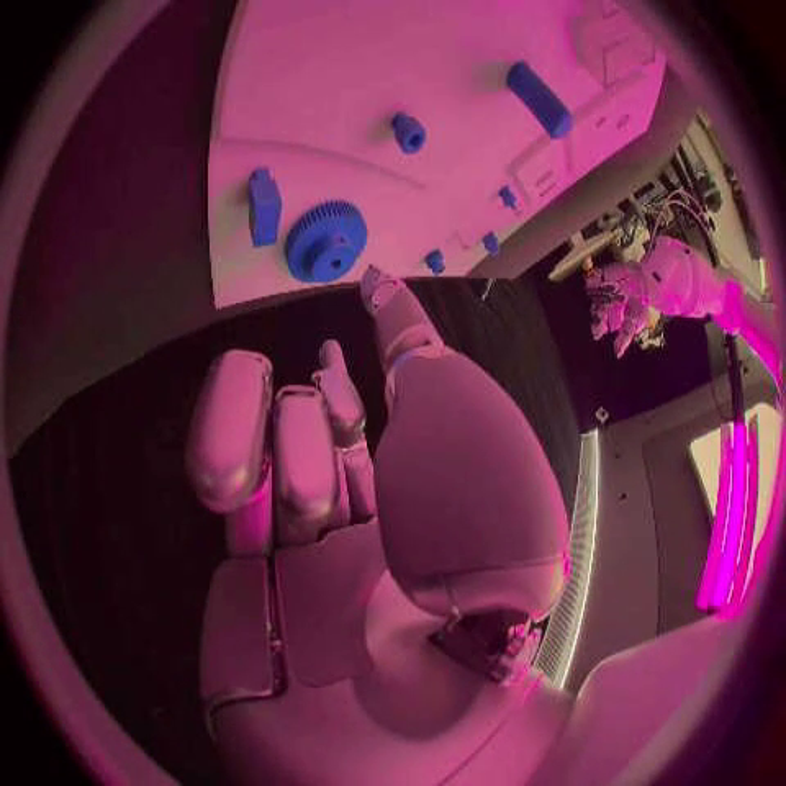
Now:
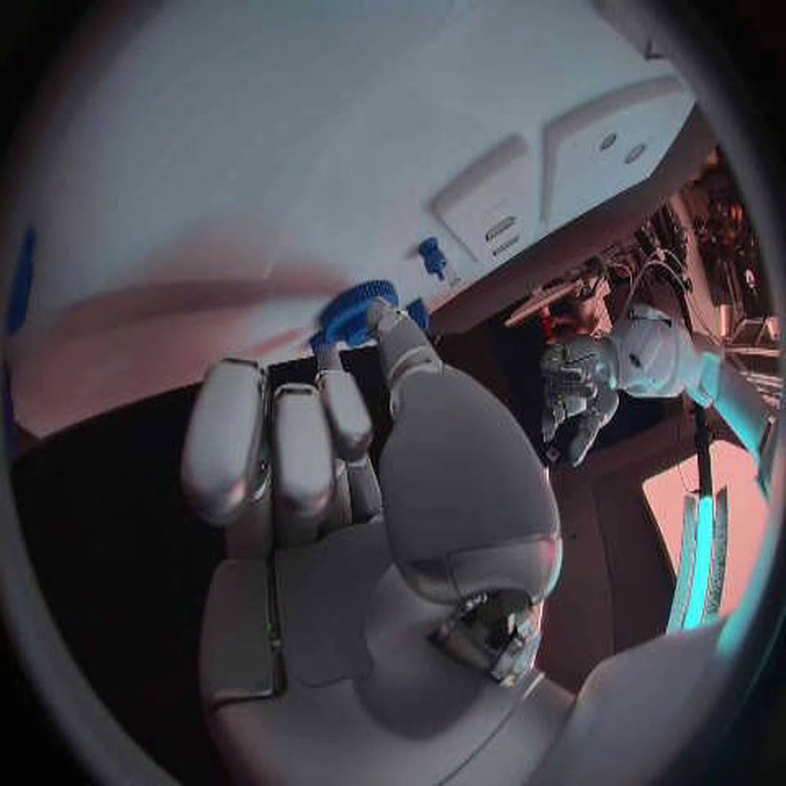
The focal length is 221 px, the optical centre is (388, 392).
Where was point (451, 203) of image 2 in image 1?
[520, 165]
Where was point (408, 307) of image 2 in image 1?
[485, 237]
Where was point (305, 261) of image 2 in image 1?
[451, 192]
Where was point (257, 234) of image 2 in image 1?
[445, 172]
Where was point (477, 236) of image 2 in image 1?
[531, 183]
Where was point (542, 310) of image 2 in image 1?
[585, 261]
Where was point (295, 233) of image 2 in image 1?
[455, 175]
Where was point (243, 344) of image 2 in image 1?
[395, 248]
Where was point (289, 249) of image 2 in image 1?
[449, 184]
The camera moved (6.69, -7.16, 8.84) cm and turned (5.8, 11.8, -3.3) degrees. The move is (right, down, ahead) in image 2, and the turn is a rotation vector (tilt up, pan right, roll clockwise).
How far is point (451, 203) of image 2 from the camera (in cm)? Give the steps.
Match in image 1: (520, 165)
Lens distortion: too large to triangulate
Estimated depth ≈ 9.0 cm
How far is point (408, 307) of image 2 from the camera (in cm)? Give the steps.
Match in image 1: (485, 237)
Lens distortion: too large to triangulate
Estimated depth ≈ 21.7 cm
